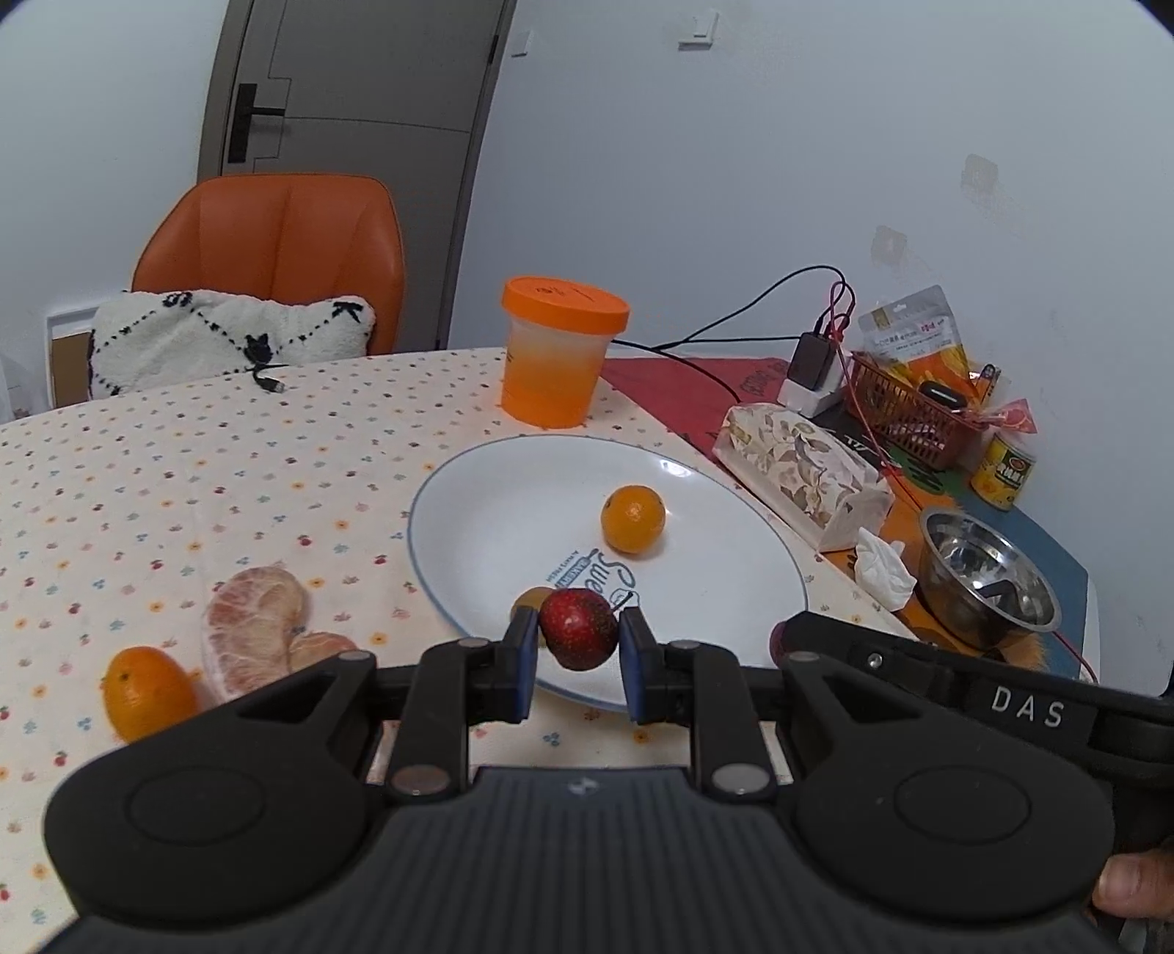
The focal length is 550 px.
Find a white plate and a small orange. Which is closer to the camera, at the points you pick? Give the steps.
White plate: pixel (734, 505), depth ≈ 33.5 cm
Small orange: pixel (633, 519), depth ≈ 30.4 cm
Comparison: 30.4 < 33.5
Answer: small orange
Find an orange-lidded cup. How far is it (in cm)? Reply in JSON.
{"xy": [561, 359], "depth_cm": 42.1}
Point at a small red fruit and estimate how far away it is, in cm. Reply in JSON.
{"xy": [577, 630], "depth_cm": 13.8}
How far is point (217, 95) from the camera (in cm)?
92.9
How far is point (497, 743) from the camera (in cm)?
20.6
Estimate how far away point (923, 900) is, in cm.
3.4
